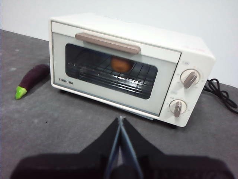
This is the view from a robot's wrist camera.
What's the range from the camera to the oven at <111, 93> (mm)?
417
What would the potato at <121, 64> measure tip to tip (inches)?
1.9
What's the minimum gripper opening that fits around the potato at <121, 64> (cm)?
3.3
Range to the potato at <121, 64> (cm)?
37.7
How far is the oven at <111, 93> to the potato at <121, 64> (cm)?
8.1
